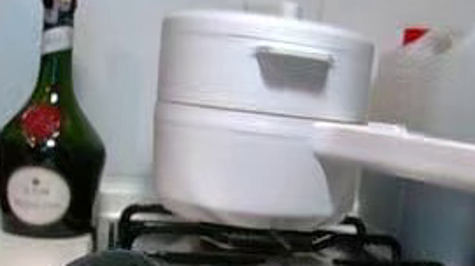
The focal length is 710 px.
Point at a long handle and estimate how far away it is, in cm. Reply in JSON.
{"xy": [474, 168], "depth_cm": 48.4}
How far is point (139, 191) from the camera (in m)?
0.766
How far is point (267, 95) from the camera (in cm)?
56.0
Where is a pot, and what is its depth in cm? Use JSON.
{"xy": [263, 142], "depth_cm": 56.4}
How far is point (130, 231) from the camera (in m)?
0.595
